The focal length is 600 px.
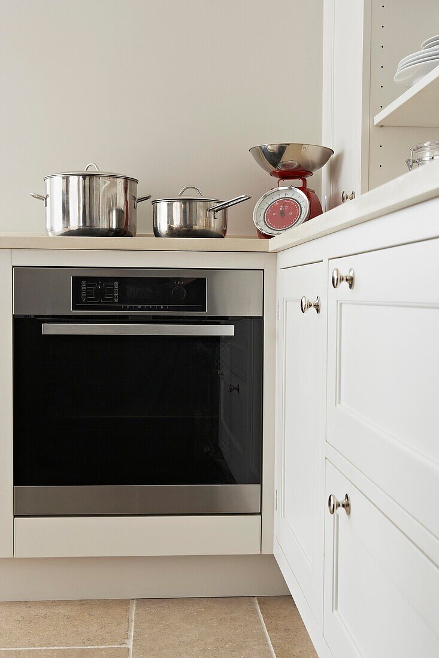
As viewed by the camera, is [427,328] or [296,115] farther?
[296,115]

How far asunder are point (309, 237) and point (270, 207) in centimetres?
64

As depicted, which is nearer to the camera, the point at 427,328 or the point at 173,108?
the point at 427,328

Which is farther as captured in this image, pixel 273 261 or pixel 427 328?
pixel 273 261

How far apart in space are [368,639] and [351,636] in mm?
93

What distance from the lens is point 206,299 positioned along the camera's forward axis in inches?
68.3

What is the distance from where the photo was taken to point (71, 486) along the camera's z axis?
1.74 m

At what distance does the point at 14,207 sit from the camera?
213cm

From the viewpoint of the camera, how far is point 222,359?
69.1 inches

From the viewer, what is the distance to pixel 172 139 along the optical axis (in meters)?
2.17

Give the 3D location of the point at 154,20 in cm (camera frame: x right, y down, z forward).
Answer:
(-23, -110, 214)

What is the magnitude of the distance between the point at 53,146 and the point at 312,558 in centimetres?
163

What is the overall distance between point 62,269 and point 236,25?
1146 mm

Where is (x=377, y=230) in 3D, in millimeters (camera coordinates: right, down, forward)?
(240, -151, 909)

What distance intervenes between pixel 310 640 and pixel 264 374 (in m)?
0.73

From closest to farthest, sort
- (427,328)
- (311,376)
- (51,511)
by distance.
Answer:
(427,328) < (311,376) < (51,511)

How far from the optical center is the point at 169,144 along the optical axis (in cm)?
217

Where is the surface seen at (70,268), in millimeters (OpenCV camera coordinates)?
(-427, -175, 1719)

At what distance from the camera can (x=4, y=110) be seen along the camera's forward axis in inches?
83.3

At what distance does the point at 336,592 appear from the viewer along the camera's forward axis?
1.11m

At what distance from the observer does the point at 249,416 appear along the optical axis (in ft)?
5.82

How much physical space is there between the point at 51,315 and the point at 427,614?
1295 millimetres

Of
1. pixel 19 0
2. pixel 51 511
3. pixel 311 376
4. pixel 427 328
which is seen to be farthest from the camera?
pixel 19 0
